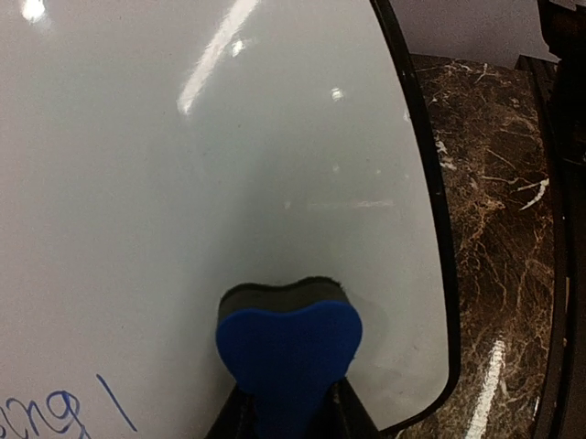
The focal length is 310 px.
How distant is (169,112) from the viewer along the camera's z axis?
0.079m

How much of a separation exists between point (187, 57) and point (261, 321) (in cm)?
7.3

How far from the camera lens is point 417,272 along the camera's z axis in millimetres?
95

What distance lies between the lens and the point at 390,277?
94 millimetres

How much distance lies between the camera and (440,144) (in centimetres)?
27.1

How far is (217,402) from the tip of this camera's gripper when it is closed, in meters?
0.033

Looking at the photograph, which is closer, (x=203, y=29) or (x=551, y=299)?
(x=203, y=29)

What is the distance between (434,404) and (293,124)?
0.130 m

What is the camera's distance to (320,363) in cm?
7.8

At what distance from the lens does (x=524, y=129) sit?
0.259 m

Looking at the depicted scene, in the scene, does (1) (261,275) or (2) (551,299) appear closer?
(1) (261,275)

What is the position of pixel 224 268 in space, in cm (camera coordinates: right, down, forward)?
(-1.8, 1.4, 9.0)

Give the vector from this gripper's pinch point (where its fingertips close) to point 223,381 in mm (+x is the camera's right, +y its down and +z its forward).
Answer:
(-24, 3, 8)

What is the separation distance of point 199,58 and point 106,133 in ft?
0.111

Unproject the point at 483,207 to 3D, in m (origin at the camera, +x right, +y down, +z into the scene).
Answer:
(0.156, -0.011, 0.212)

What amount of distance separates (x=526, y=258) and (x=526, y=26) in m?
0.453

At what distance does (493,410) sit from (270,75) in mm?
191

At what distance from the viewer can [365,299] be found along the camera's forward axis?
0.312ft

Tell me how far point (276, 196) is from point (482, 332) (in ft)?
0.519

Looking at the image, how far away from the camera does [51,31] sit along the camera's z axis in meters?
0.067

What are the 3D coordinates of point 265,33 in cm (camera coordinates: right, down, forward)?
(-0.5, -5.0, 7.4)

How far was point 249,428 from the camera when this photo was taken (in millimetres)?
77

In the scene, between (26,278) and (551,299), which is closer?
(26,278)

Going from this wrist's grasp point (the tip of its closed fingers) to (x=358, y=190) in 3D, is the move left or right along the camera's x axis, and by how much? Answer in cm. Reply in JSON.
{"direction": "right", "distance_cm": 1.8}

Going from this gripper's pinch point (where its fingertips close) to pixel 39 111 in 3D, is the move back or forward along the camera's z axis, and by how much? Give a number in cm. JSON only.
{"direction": "back", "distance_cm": 2.0}
